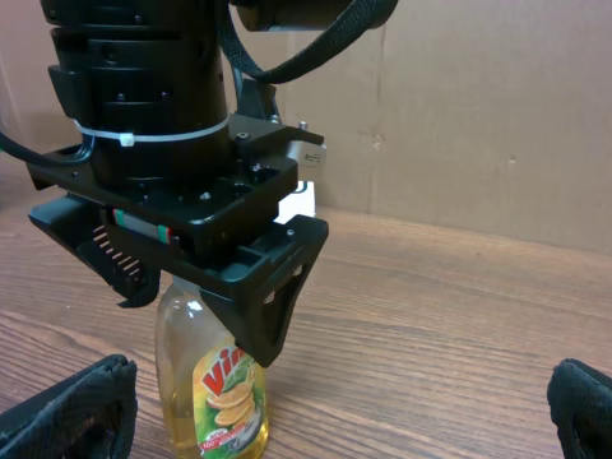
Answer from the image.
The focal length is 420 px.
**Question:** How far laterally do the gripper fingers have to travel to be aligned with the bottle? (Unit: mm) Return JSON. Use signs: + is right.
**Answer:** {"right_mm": -76}

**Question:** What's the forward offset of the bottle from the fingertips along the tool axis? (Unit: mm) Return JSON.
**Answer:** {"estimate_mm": 95}

